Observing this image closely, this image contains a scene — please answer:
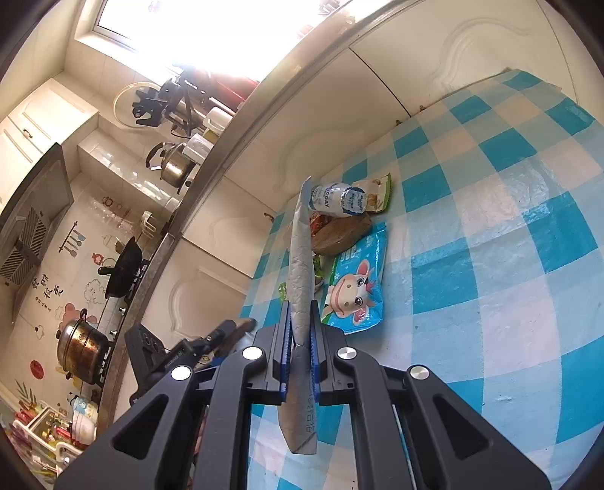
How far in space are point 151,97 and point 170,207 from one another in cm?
60.1

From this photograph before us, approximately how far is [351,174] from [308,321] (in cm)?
32.8

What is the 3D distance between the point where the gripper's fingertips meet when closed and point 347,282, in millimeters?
106

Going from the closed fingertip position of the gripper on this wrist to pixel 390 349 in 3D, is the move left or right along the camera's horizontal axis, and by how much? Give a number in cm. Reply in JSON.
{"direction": "right", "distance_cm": 6.7}

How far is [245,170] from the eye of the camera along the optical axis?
502mm

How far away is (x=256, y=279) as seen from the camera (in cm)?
43.3

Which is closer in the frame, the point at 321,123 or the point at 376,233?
the point at 376,233

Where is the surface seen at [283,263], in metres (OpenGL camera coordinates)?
(-0.033, -0.022, -0.384)

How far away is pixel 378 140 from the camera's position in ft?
1.188

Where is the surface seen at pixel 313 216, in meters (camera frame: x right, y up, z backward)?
(0.015, 0.051, -0.352)

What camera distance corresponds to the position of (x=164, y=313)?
69.0 centimetres

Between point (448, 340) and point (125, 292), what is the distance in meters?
1.112

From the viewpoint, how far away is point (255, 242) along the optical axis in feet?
2.432

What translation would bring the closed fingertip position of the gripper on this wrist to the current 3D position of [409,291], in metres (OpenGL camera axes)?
(0.088, 0.001, -0.051)

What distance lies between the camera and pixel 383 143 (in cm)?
34.8

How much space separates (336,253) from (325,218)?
85 mm

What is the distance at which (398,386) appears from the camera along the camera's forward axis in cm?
6.2

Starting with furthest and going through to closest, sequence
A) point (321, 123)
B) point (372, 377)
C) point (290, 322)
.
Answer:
point (321, 123)
point (290, 322)
point (372, 377)

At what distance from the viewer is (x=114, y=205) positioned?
1.039m

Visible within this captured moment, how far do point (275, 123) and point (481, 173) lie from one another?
35.9cm

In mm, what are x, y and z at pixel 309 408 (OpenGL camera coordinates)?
(2, -70, -86)

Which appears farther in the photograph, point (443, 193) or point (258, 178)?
point (258, 178)

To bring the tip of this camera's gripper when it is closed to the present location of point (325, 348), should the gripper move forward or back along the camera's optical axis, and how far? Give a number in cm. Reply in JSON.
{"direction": "back", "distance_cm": 5.0}

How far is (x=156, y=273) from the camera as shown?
2.296 ft

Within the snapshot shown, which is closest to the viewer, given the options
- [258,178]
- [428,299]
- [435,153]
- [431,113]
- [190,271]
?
[428,299]

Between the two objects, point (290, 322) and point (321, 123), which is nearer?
point (290, 322)

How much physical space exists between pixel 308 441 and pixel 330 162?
0.453 metres
